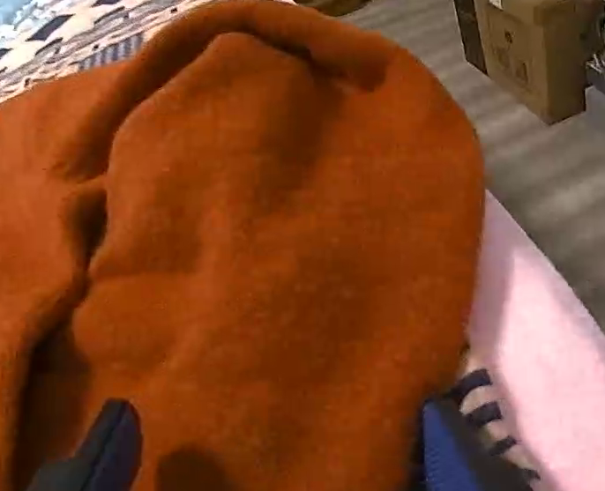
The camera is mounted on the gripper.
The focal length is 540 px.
Is the spot at x=421, y=363 more in the foreground than the spot at x=542, y=5? Reply YES or NO. -> YES.
Is the spot at x=545, y=212 more in the foreground than the spot at x=408, y=93? Reply YES or NO. -> NO.
Is the spot at x=154, y=86 more in the foreground than the spot at x=388, y=10? Reply YES or NO. -> YES.
